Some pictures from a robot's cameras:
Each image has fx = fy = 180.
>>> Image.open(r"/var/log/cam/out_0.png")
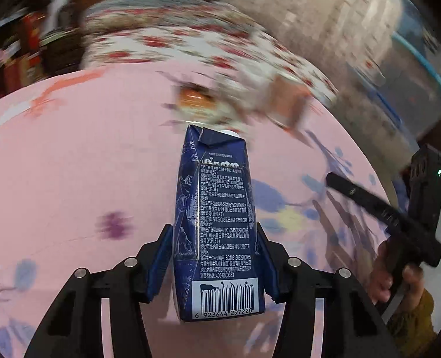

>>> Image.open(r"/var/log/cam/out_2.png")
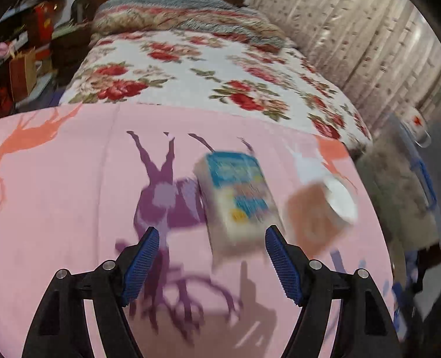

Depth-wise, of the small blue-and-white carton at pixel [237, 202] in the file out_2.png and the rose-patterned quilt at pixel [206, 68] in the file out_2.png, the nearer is the small blue-and-white carton.
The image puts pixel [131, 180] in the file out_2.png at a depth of seven inches.
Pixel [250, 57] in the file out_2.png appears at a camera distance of thirty-one inches.
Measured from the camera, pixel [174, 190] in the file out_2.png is seven inches away.
